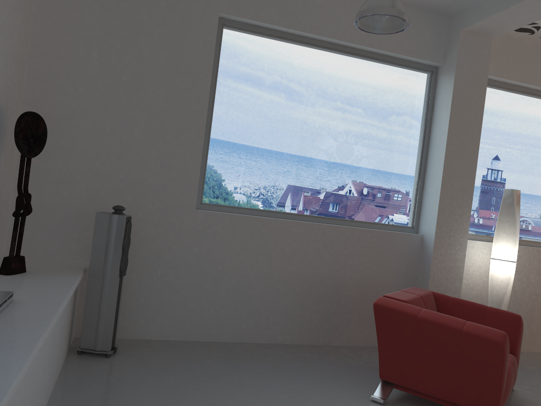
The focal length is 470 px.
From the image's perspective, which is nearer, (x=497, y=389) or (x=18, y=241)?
(x=497, y=389)

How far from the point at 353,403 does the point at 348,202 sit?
6.76 feet

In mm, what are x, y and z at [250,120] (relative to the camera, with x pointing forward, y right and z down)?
(4501, -190, -789)

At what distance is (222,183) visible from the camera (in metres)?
4.45

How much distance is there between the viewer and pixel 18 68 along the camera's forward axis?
3572 mm

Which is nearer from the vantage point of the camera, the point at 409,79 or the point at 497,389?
the point at 497,389

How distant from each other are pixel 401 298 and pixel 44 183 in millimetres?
3058

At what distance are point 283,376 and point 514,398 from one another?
1.92 metres

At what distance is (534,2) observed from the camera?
397 cm

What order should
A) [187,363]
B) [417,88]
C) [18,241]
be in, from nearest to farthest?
[18,241], [187,363], [417,88]

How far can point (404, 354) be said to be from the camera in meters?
3.43

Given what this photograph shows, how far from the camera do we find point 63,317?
10.1 feet

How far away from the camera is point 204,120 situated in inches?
167

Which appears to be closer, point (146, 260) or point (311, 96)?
point (146, 260)

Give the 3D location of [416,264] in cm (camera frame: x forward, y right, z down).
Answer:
(493, 154, 64)

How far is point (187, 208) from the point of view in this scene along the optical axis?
13.9ft

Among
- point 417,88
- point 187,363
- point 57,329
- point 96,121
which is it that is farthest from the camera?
point 417,88

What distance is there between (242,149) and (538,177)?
3.54m

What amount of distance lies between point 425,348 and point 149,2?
3.60 metres

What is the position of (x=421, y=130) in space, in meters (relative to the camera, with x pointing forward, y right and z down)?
(5.02, 1.62, -0.78)

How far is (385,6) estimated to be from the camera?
318 centimetres

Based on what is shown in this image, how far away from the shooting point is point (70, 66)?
3926 millimetres

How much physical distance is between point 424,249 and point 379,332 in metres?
1.64
